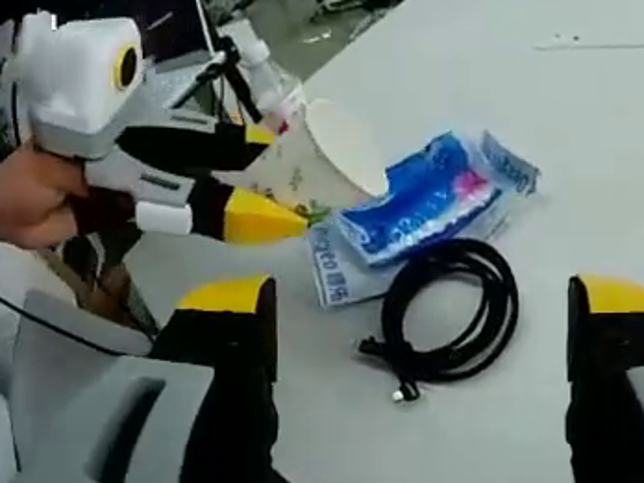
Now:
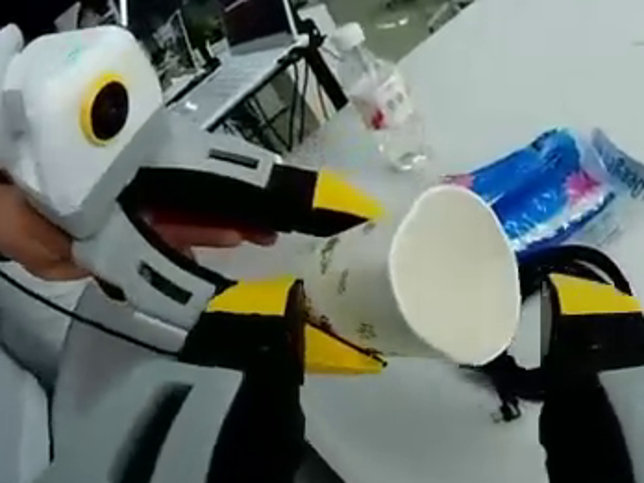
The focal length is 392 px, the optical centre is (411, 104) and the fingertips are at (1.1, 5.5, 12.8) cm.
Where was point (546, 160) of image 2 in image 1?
[434, 161]
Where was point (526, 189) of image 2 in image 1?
[418, 189]
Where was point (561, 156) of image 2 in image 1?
[448, 157]
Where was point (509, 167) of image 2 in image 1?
[404, 170]
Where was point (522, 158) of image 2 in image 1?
[415, 161]
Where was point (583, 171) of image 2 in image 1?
[471, 170]
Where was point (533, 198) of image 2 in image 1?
[425, 197]
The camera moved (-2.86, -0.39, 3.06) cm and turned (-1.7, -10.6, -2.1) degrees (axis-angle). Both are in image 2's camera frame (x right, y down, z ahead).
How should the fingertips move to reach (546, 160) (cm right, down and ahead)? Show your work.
In image 1: (434, 161)
Lens distortion: too large to triangulate
Estimated depth ≈ 29.7 cm
Right of the camera ≈ 10.8 cm
Down from the camera ≈ 4.4 cm
From the fingertips = (right, down, depth) − fingertips = (10.8, 4.4, 29.7) − (1.1, 5.5, 12.8) = (9.7, -1.1, 16.9) cm
Between the fingers? no
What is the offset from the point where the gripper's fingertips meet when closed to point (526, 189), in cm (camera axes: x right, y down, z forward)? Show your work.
In image 1: (418, 189)
Lens distortion: too large to triangulate
Estimated depth ≈ 29.7 cm
Right of the camera ≈ 9.2 cm
Down from the camera ≈ 6.7 cm
From the fingertips = (right, down, depth) − fingertips = (9.2, 6.7, 29.7) − (1.1, 5.5, 12.8) = (8.1, 1.2, 16.9) cm
Between the fingers? no
